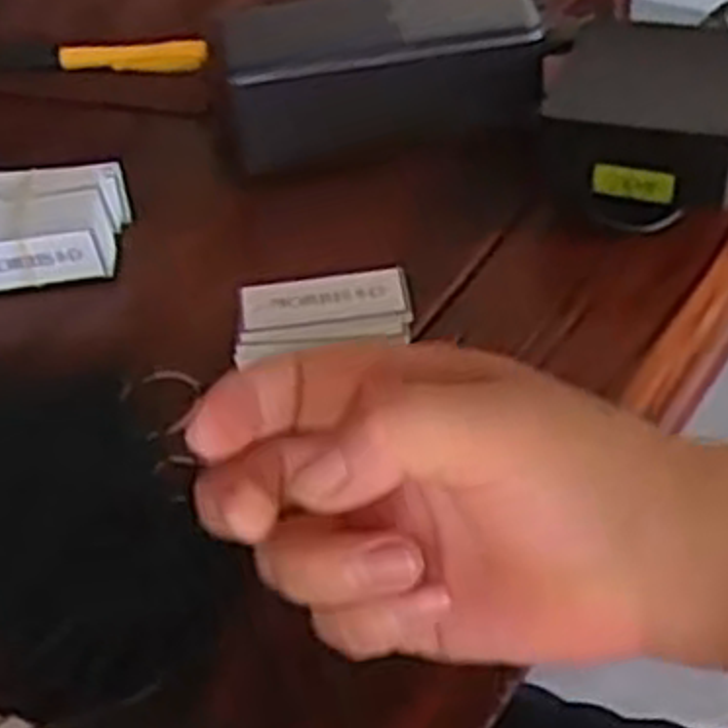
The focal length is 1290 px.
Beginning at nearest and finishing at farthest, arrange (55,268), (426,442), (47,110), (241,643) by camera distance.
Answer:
1. (426,442)
2. (241,643)
3. (55,268)
4. (47,110)

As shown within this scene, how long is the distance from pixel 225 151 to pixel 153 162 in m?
0.031

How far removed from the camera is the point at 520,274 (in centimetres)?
49.0

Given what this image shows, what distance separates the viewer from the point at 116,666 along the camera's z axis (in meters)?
0.358

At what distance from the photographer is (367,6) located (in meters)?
0.540

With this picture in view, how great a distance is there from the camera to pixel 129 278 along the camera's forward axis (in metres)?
0.513

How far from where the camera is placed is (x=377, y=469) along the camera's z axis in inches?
11.19

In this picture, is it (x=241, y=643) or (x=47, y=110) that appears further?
(x=47, y=110)

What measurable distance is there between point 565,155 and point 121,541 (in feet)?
0.728

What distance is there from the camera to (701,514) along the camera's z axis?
301mm

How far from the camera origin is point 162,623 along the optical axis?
365mm

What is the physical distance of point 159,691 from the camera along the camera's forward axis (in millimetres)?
350

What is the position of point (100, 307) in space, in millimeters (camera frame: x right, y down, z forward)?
(-102, -22, 503)

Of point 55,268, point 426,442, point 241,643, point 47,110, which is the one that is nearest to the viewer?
point 426,442

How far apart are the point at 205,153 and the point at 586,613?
32.6cm

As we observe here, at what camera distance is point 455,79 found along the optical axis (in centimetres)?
52.7

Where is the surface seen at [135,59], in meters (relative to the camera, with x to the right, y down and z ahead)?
(-0.107, -0.142, 0.618)

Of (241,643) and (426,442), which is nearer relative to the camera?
(426,442)

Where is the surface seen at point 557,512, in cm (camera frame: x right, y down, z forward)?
(4.3, 3.3, 28.6)

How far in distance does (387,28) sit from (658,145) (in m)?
0.123

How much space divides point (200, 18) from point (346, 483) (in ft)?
1.374
